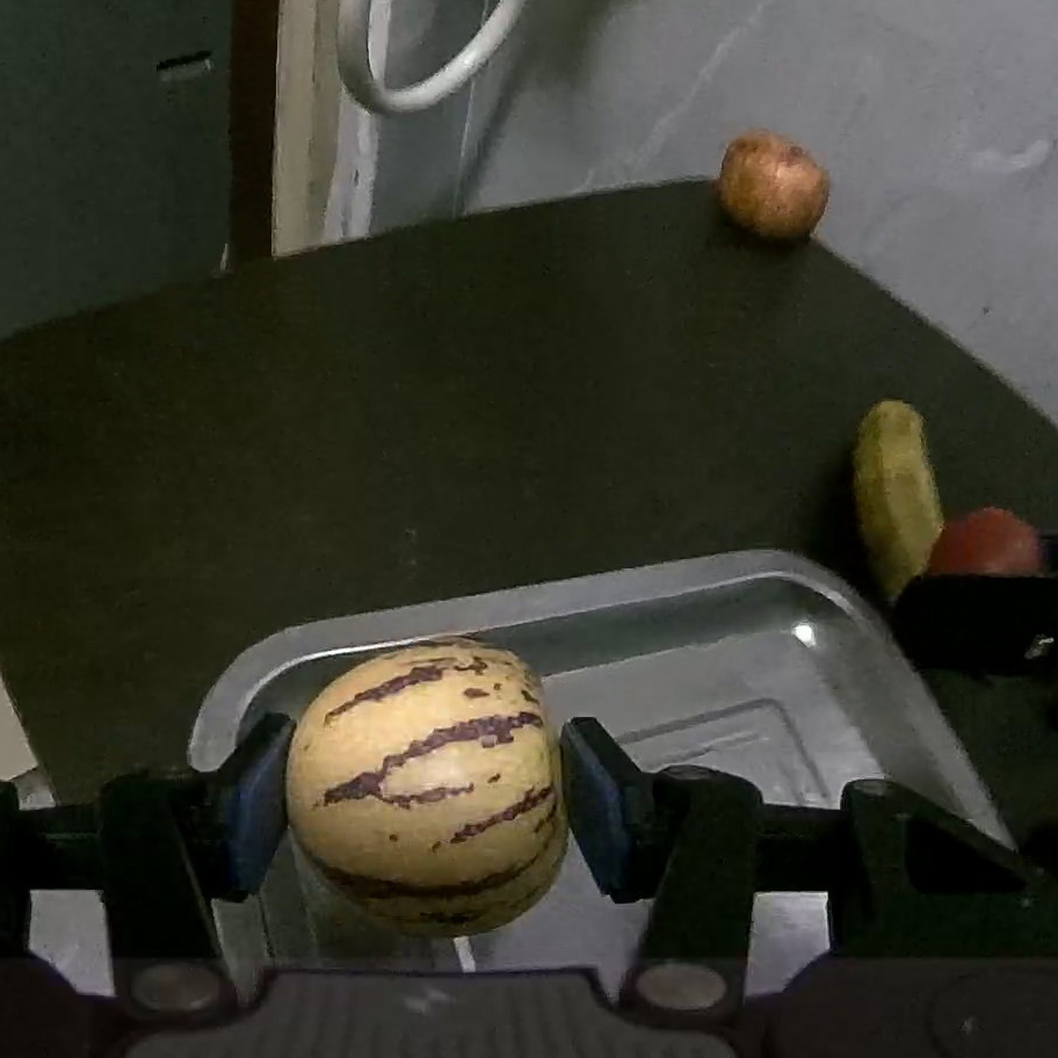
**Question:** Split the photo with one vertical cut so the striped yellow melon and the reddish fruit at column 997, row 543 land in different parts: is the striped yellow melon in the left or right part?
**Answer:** left

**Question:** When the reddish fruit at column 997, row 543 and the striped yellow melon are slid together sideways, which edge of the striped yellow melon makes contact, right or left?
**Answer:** right

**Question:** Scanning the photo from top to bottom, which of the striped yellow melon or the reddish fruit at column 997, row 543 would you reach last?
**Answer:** the striped yellow melon

